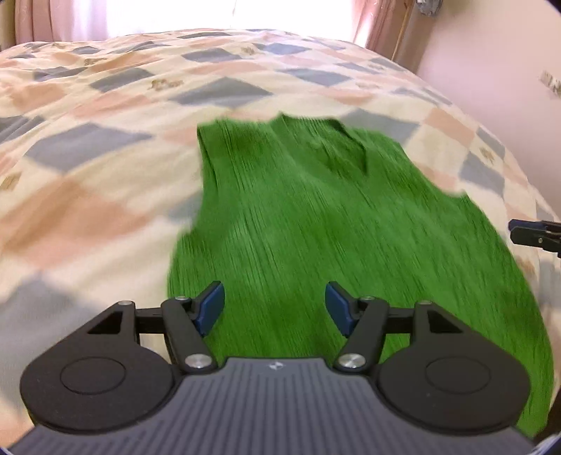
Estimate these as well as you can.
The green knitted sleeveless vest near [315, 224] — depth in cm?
24.2 centimetres
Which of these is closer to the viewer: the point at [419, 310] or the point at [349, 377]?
the point at [349, 377]
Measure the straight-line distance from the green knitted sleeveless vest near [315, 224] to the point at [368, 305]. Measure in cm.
15.2 centimetres
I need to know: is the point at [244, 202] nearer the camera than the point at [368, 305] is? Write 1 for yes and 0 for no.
0
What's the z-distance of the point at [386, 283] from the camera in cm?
21.3 centimetres
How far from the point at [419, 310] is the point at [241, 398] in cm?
7.1 centimetres
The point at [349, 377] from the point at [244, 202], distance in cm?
21.0 centimetres
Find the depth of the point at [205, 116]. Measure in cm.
37.5 centimetres
